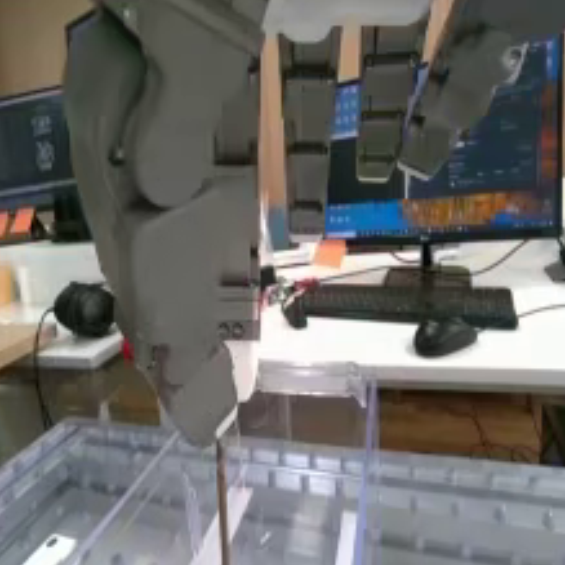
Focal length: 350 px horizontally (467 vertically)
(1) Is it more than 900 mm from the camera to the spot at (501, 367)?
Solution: no
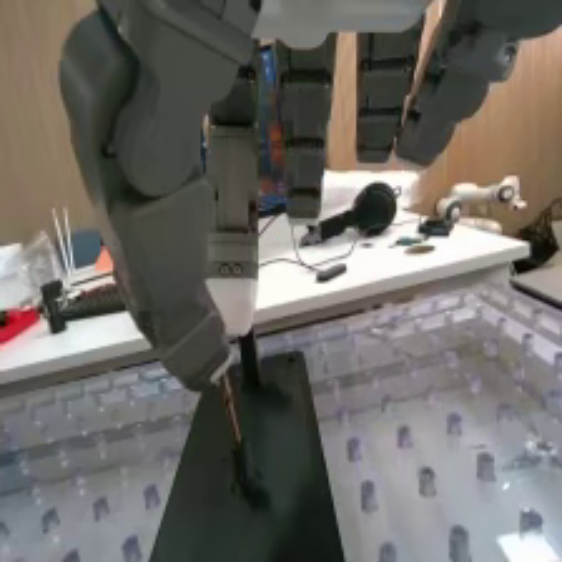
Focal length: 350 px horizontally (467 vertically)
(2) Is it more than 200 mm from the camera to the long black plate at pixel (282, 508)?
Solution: no
